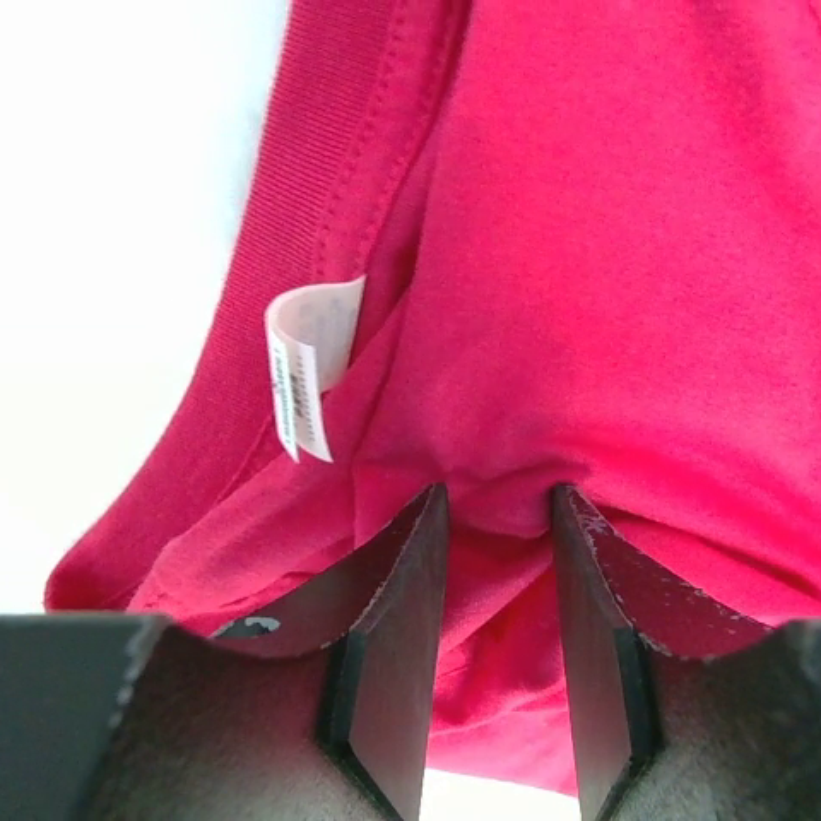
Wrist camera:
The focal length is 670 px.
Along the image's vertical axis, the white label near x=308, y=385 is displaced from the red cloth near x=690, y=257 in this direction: down.
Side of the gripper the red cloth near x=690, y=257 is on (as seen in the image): right
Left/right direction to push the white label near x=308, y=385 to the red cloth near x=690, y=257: right.
